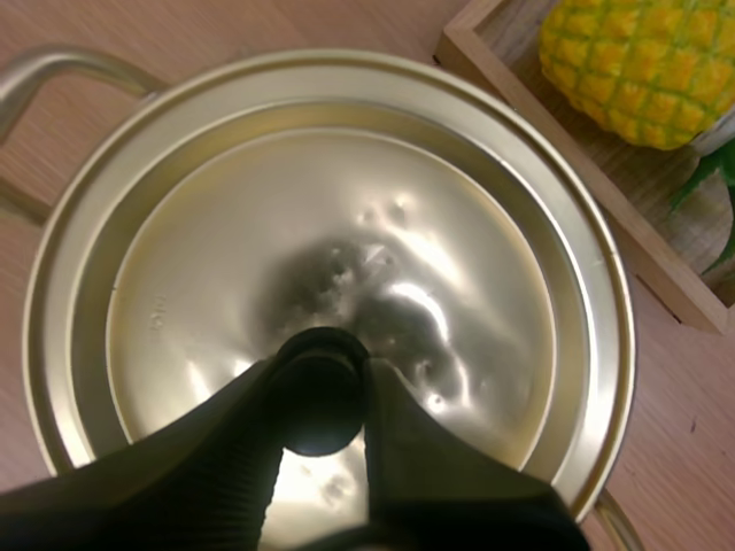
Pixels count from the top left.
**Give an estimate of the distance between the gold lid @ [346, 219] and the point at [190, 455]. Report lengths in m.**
0.089

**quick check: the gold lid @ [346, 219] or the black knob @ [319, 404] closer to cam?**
black knob

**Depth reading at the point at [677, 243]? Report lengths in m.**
0.187

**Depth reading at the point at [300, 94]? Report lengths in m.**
0.129

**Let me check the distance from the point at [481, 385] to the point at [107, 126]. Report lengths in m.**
0.186

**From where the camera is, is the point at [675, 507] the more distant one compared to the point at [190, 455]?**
Yep.

